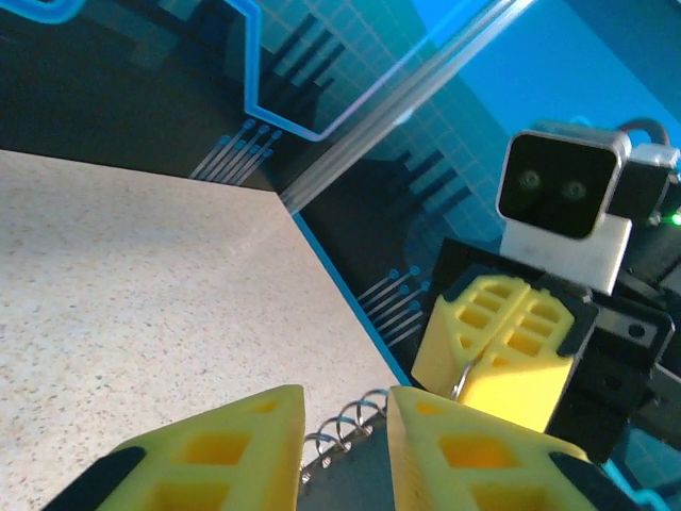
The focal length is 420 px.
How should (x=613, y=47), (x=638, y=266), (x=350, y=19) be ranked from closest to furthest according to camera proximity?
(x=638, y=266) → (x=350, y=19) → (x=613, y=47)

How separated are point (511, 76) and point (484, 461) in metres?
0.773

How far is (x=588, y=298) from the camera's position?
0.552ft

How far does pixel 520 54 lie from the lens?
0.701 metres

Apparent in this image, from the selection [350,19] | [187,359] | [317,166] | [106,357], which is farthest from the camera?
[317,166]

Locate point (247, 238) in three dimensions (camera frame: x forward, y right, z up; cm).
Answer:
(65.5, -14.7, 2.5)

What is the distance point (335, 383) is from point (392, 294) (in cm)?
26.9

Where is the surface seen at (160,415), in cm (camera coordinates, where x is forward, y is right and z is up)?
(36.5, -16.0, -14.3)

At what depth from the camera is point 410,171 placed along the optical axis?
2.607 feet

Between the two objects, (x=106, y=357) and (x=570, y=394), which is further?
(x=106, y=357)

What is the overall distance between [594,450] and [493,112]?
0.665 m

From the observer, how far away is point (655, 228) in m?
0.218

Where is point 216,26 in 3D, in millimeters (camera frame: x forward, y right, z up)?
(434, -131, 242)

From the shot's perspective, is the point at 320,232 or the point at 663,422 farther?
the point at 320,232

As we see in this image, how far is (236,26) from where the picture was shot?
449 mm

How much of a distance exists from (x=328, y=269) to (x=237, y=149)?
30.9 centimetres

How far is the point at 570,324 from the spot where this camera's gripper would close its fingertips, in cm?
10.1

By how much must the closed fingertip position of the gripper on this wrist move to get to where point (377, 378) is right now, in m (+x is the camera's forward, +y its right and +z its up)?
(0.607, 0.061, -0.175)

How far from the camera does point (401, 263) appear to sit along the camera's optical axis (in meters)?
0.811

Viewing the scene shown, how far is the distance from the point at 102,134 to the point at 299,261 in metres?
0.371

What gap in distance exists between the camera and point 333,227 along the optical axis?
2.851ft

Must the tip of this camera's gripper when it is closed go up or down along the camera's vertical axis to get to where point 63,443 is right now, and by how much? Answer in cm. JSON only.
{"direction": "down", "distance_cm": 10.1}

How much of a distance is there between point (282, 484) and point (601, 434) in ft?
0.537

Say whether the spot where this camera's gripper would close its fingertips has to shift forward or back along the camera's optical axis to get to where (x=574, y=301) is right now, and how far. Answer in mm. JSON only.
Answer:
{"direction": "forward", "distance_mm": 69}

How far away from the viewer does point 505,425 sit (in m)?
0.071

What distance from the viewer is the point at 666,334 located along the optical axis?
0.551ft

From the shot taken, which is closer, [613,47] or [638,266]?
[638,266]
